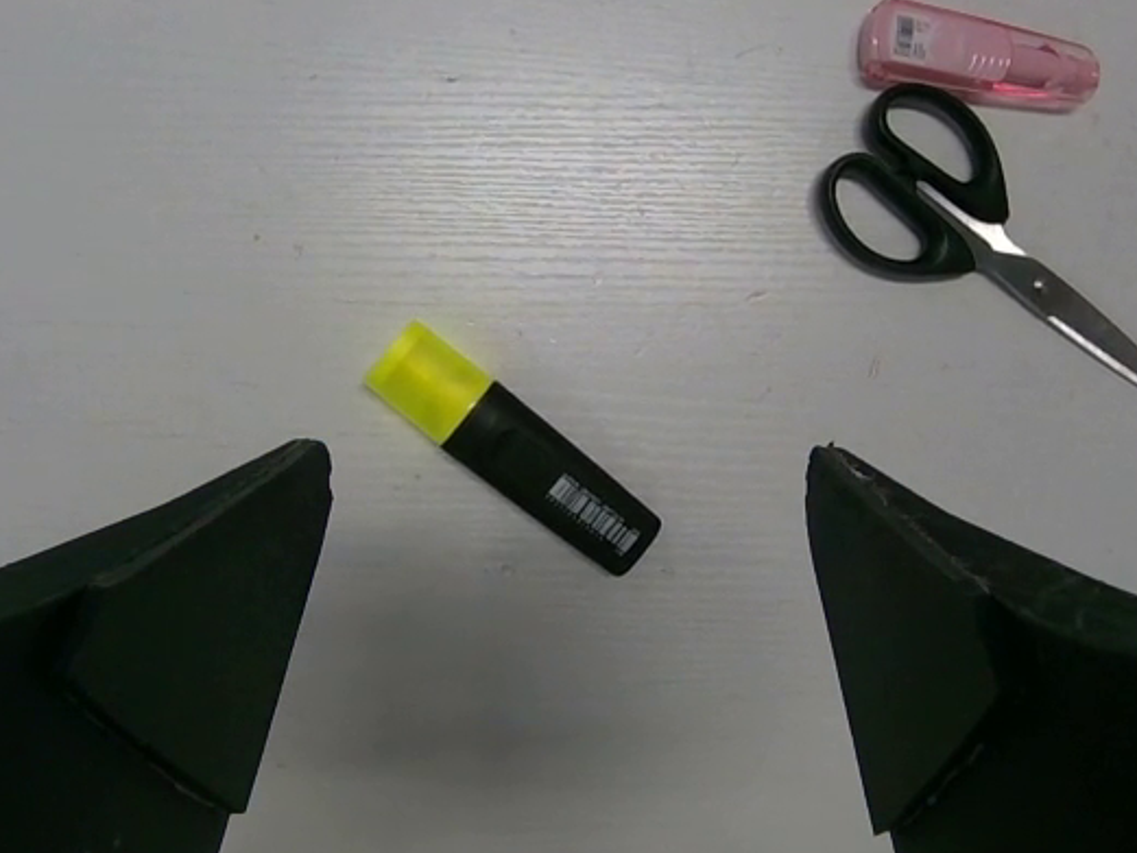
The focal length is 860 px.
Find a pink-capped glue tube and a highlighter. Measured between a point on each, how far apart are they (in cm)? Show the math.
Pink-capped glue tube: at (996, 64), depth ≈ 28.8 cm
Highlighter: at (424, 378), depth ≈ 26.7 cm
Gap in the image plane ≈ 21.7 cm
Depth gap = 28.8 − 26.7 = 2.1 cm
Distance = √(gap in the image plane² + depth gap²) = √(21.7² + 2.1²) = 21.8 cm
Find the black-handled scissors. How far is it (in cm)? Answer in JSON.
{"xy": [956, 217], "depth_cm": 29.5}
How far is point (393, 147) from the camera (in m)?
0.28
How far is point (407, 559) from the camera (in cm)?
27.9
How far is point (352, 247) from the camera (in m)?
0.28
